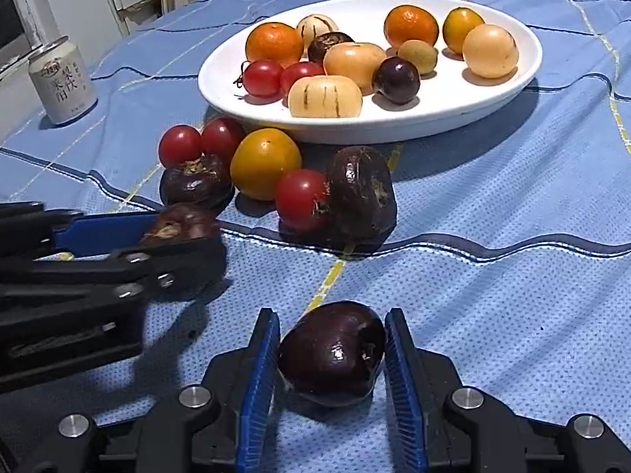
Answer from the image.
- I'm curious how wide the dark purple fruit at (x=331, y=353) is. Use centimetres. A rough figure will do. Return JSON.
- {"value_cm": 3}
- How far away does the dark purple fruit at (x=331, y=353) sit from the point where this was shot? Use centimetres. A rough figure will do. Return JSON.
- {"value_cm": 11}
